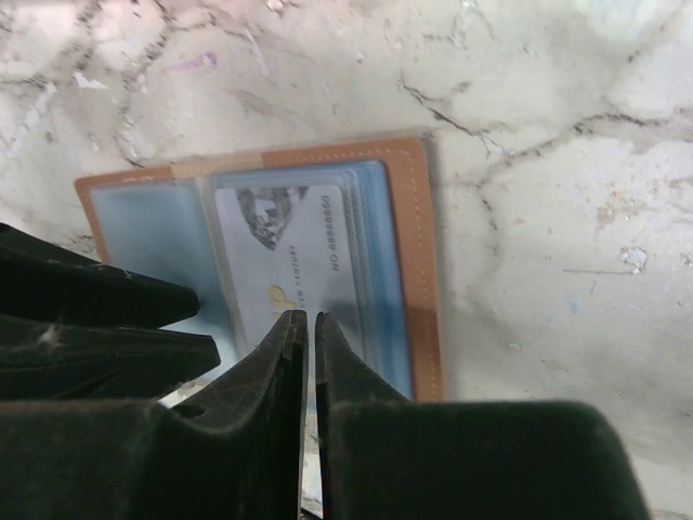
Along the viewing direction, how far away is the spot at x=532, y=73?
About 126mm.
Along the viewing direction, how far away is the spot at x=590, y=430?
About 33mm.
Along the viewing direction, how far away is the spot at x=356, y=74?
About 145mm.
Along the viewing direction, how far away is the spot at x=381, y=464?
About 31mm.
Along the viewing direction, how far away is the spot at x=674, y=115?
About 116mm.
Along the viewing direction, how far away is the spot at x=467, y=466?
About 31mm.
